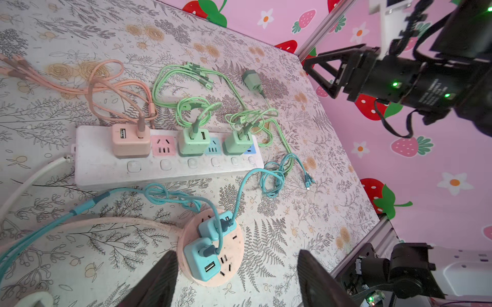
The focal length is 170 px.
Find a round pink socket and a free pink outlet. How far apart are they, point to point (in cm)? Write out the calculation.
Round pink socket: at (237, 246), depth ≈ 27.5 cm
Free pink outlet: at (163, 144), depth ≈ 27.4 cm
Gap in the image plane ≈ 19.2 cm
Depth gap = 27.5 - 27.4 = 0.1 cm
Straight-line distance = sqrt(gap in the image plane^2 + depth gap^2) = sqrt(19.2^2 + 0.1^2) = 19.2 cm
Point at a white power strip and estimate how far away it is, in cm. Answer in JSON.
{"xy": [106, 169], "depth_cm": 22.3}
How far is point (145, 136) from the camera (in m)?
0.216
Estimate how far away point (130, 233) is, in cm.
23.6
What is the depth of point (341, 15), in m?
0.675
